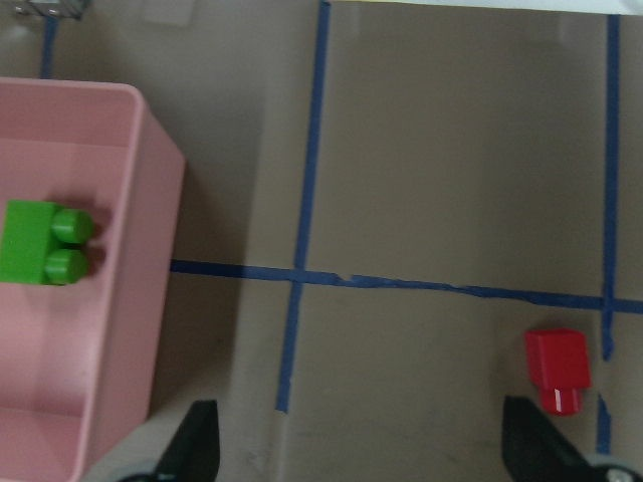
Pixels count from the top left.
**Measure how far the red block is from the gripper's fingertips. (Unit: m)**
0.221 metres

